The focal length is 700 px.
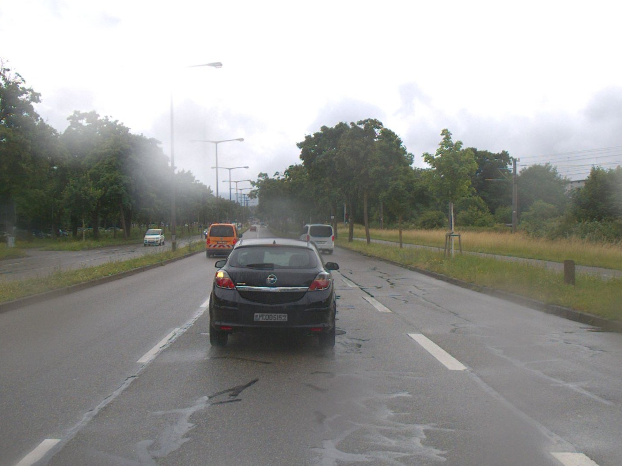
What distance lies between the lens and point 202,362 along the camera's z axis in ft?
26.4

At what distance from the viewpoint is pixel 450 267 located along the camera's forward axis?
2372 centimetres

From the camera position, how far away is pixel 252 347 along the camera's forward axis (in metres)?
8.38

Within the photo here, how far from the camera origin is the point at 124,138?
7739 cm

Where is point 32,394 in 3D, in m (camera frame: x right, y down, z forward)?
(-2.59, 1.43, 6.44)

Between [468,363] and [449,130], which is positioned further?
[449,130]

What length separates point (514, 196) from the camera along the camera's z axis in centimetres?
7929

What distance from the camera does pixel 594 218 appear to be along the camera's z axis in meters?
48.9

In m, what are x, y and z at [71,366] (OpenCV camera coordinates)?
(-2.65, 1.41, 7.66)

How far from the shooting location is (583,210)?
162 ft

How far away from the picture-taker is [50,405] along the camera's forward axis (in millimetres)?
5984

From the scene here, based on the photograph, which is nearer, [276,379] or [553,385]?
[553,385]

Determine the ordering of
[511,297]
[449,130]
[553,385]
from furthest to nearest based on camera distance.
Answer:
[449,130] > [511,297] > [553,385]

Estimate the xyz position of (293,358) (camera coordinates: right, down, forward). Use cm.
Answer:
(-21, 142, 824)

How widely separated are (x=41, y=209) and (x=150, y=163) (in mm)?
12420

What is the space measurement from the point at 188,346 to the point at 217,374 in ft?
3.73

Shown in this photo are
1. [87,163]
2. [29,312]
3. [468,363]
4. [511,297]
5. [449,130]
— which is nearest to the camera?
[468,363]

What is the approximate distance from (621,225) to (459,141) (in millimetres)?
20096

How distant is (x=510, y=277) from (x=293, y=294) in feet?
41.3

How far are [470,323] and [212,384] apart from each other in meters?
6.50

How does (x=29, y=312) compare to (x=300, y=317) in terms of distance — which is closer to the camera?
(x=300, y=317)

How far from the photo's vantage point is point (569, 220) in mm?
49082

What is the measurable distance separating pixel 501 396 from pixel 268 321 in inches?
113
